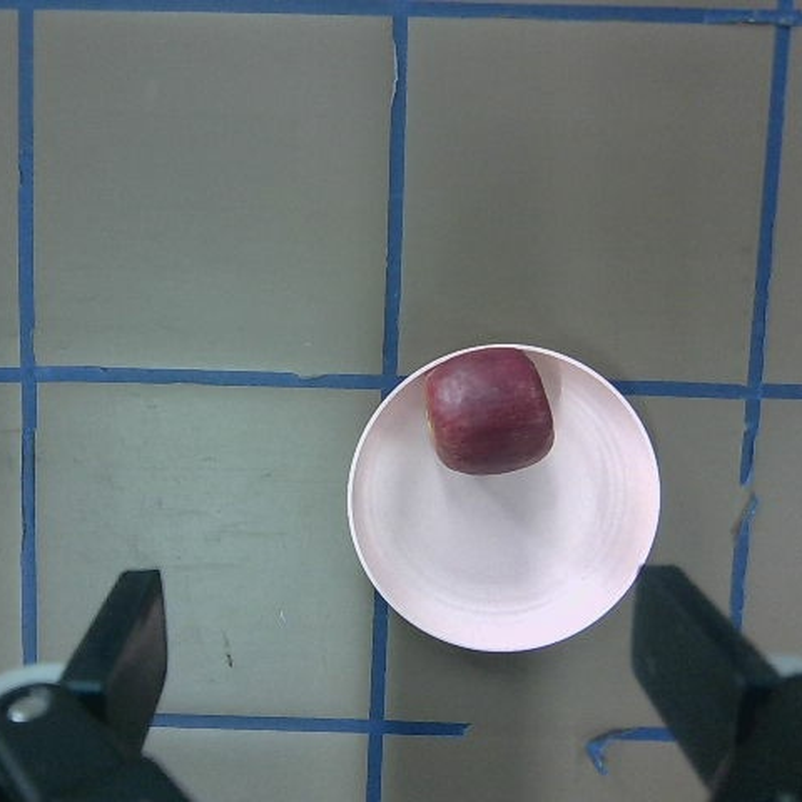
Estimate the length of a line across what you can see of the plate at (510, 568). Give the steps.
Actual size ≈ 19.8 cm
Edges: (348, 498), (659, 498)
Apparent size = 659 - 348 = 311 px
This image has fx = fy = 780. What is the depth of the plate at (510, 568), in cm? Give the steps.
Distance from the camera = focal length × actual size / apparent size = 780 × 19.8 / 311 = 49.7 cm
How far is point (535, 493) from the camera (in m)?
0.518
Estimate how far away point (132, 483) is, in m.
0.526
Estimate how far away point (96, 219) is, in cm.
51.1
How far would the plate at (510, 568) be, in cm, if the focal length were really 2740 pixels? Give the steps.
Distance from the camera = focal length × actual size / apparent size = 2740 × 19.8 / 311 = 174.4 cm
